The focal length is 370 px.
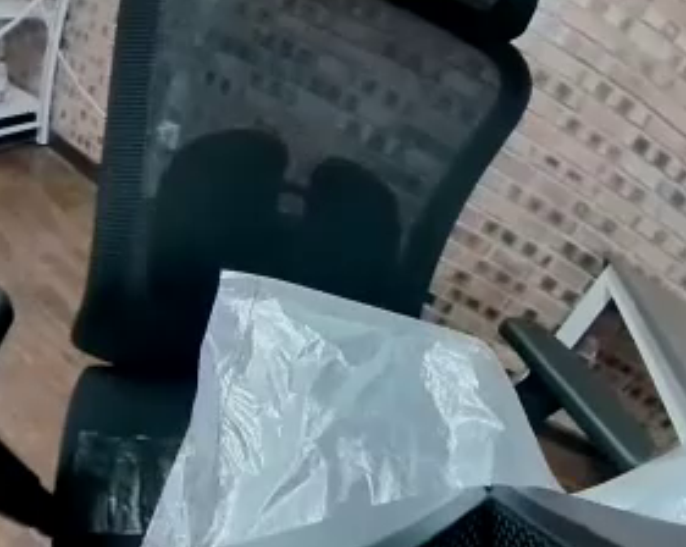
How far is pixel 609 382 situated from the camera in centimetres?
96.6

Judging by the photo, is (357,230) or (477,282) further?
(477,282)

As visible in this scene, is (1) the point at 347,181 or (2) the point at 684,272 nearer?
(1) the point at 347,181

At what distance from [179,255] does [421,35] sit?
0.378m

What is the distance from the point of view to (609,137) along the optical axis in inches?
29.44

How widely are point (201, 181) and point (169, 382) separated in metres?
0.261

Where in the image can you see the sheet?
[330, 411]

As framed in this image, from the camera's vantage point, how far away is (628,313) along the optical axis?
24.23 inches

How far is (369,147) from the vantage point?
0.448m

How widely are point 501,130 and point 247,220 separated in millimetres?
360

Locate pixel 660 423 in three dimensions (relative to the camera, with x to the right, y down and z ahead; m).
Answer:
(1.104, 0.567, 0.928)

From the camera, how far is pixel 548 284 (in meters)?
0.958

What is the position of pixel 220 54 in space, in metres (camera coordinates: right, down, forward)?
(-0.136, -0.217, 0.369)

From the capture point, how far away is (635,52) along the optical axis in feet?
2.110

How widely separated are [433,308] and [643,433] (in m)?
0.883

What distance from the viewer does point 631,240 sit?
2.628 feet

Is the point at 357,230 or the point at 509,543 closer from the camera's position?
the point at 509,543

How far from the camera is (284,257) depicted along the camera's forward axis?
1.562 ft
